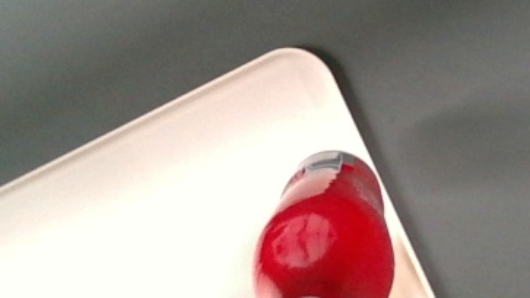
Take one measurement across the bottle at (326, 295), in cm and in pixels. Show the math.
Real size: about 4.2 cm
Edge pixels: (256, 294), (387, 297)
Size in the image = sqrt((387 - 256)^2 + (297 - 294)^2) = 131 px
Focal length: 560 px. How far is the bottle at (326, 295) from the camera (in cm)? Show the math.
Distance from the camera = focal length * real size / size in the image = 560 * 4.2 / 131 = 18.0 cm
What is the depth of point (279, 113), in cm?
39.8
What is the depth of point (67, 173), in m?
0.42
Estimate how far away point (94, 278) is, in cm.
43.6
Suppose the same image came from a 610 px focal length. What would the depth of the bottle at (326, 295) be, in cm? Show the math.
Distance from the camera = focal length * real size / size in the image = 610 * 4.2 / 131 = 19.6 cm
